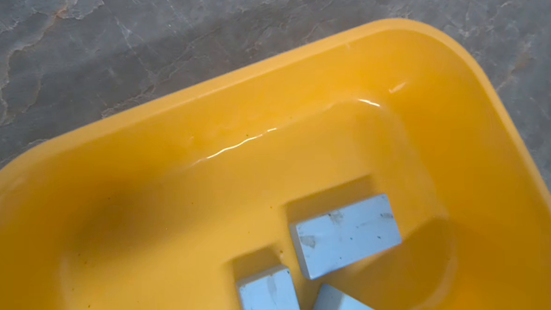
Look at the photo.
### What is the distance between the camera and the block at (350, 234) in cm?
approximately 18 centimeters

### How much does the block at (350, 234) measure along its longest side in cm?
approximately 6 centimeters

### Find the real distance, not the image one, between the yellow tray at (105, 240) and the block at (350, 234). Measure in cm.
approximately 13 centimeters

